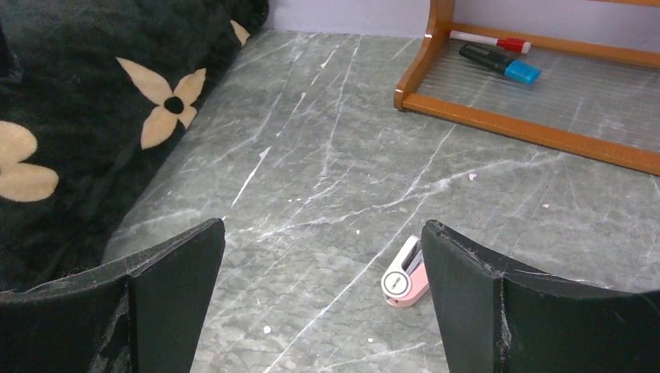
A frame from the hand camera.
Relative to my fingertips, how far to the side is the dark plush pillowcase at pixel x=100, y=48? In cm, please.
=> It comes to 28 cm left.
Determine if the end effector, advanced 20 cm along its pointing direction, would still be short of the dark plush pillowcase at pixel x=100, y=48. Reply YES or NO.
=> YES
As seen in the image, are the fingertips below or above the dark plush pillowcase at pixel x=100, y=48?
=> The fingertips appear below the dark plush pillowcase at pixel x=100, y=48 in the image.
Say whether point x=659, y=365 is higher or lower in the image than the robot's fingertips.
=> In the image, point x=659, y=365 appears lower than the robot's fingertips.
